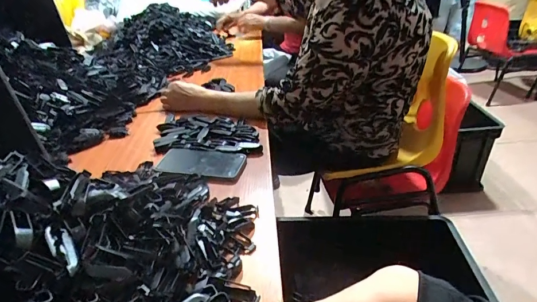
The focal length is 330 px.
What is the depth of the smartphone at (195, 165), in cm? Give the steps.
Edges: (161, 160), (244, 168)
Actual size across the view ~ 15.7 cm
Apparent size = sqrt((244 - 161)**2 + (168 - 160)**2) = 83 px
Depth = focal length * actual size / apparent size = 330 * 15.7 / 83 = 62.4 cm
